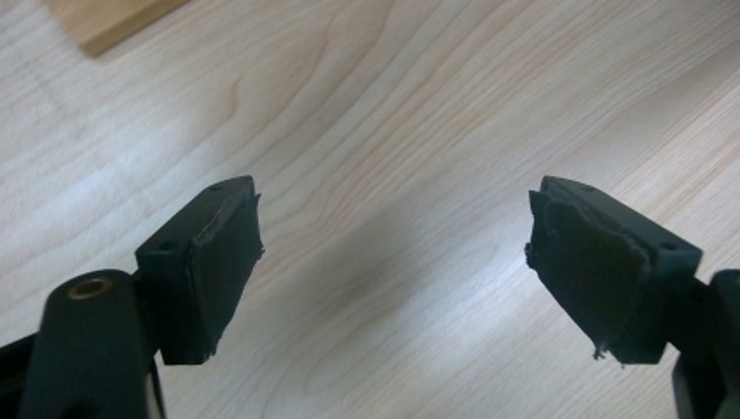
1. Distance of the surface at (320,337) from the lens? Answer in inches. Just the number.
6.3
2. how far away is the surface at (121,16) from the camera in this shot
Answer in inches. Just the number.
6.5
3. How far off is the surface at (259,280) from the surface at (121,16)? Answer in inches. Just the number.
5.1
4. how far is it the surface at (315,257) to the surface at (89,103)
Answer in inches. Just the number.
4.8
5. Work out how far the surface at (259,280) is from the camera's viewpoint. Answer in inches. Just the number.
6.4
6. how far away is the surface at (315,257) from the camera in this shot
Answer in inches. Just the number.
6.5
7. The surface at (89,103) is how far from the camera? Answer in inches. Just the number.
6.6
